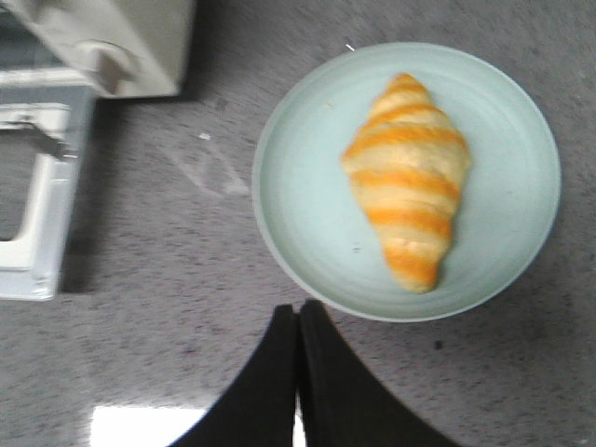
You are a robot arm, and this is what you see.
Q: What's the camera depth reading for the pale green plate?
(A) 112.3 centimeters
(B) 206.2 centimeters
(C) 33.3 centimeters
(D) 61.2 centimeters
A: (C) 33.3 centimeters
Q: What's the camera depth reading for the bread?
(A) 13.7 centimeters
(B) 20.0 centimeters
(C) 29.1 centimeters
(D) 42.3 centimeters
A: (C) 29.1 centimeters
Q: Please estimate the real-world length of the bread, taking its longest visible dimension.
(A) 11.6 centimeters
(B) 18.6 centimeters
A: (A) 11.6 centimeters
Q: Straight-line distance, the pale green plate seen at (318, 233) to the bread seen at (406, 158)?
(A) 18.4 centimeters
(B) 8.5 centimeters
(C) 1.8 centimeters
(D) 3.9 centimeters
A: (B) 8.5 centimeters
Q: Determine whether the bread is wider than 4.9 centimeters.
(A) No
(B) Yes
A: (B) Yes
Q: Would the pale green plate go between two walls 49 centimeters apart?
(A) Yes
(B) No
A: (A) Yes
